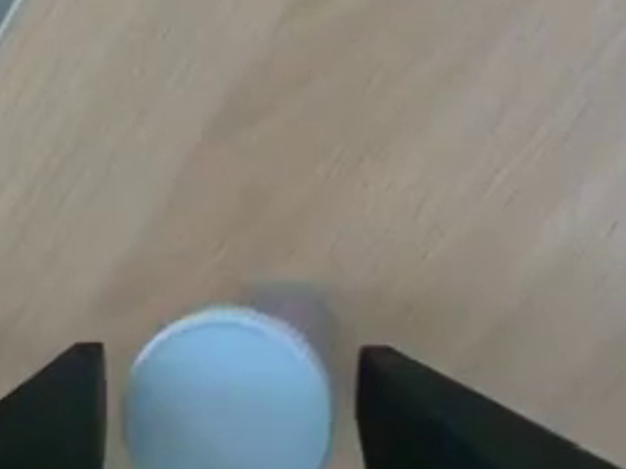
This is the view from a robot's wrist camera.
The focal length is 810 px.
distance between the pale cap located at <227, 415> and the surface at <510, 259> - 3.0 in
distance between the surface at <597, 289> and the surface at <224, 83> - 3.1 in
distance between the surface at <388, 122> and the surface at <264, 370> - 2.9 in
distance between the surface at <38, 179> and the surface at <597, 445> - 4.6 in
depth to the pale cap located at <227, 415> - 3.8 in
